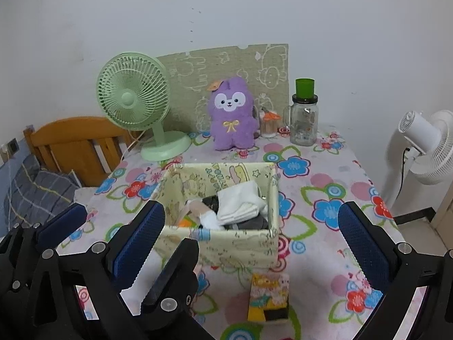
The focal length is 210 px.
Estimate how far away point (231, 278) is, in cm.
27.0
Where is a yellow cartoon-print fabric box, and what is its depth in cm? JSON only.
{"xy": [239, 247], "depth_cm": 25.0}
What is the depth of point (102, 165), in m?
0.832
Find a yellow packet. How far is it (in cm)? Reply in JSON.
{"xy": [270, 298], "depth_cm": 21.9}
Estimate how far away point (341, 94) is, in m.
0.674
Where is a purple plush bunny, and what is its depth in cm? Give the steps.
Pixel: (232, 117)
Edge pixels: (210, 118), (253, 110)
Size in pixels = √((253 − 210)² + (118 − 110)²) = 44 px
Real size ≈ 12.8 cm
Distance = focal length × real size / size in pixels = 210 × 12.8 / 44 = 61.1 cm
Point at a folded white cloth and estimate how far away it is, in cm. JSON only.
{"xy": [241, 204], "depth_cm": 30.2}
